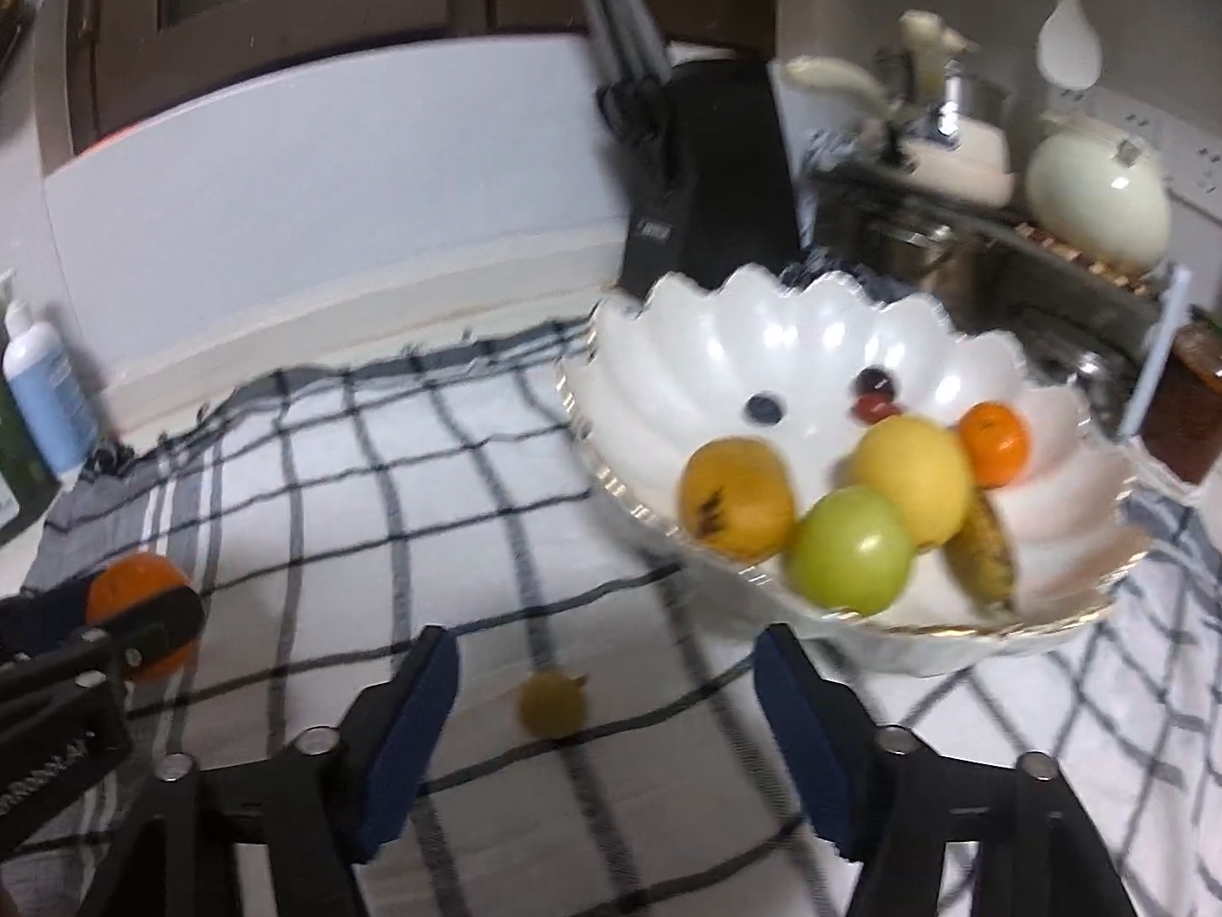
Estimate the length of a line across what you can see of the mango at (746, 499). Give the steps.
Real size ≈ 5.0 cm
Edges: (680, 472), (797, 521)
Size in the image = √((797 - 680)² + (521 - 472)²) = 127 px
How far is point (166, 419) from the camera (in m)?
0.340
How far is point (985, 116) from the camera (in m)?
0.320
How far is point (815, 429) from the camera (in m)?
0.295
